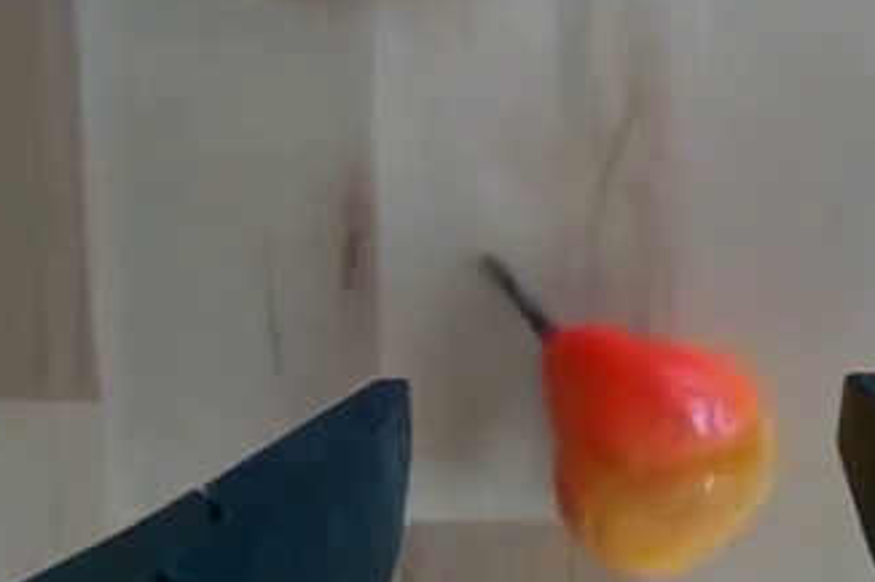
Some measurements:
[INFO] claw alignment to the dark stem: 0.020 m left and 0.008 m up.
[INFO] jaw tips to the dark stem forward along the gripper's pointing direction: 0.025 m.
